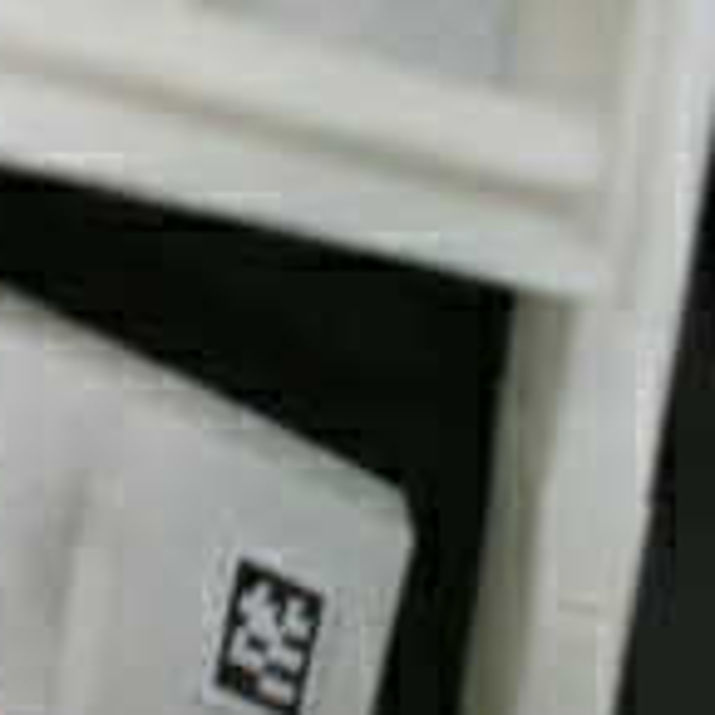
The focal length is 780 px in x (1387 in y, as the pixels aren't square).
how far away is the two-tag panel at <106, 530> from the spot at <273, 431>
No need to be exact. Write numbers in words. four centimetres
The two-tag panel at <106, 530> is how far from the camera? No need to be exact. Write numbers in words. fifteen centimetres
closer to camera: the spot at <544, 579> or the spot at <387, 229>? the spot at <387, 229>
Compute the norm of the vector from the spot at <387, 229> to the spot at <263, 653>. No need to be exact. Write numbers in words. eight centimetres
Check: the spot at <288, 559> nearer than 8 centimetres to camera? Answer yes or no. no
Depth estimate for the spot at <273, 431>, please. No need to be exact. Write numbers in words. seventeen centimetres
